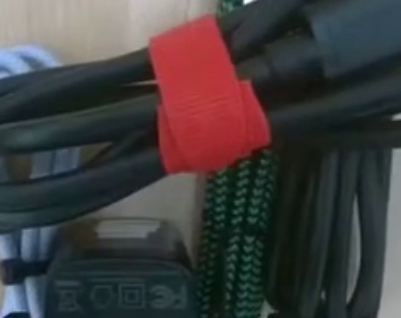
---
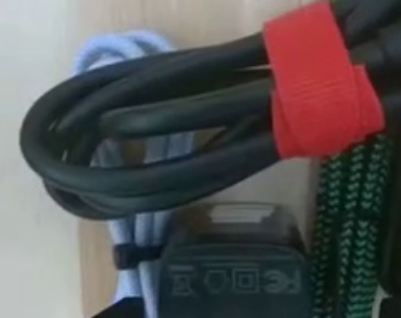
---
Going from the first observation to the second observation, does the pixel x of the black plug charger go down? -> no
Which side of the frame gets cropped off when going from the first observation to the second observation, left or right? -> right
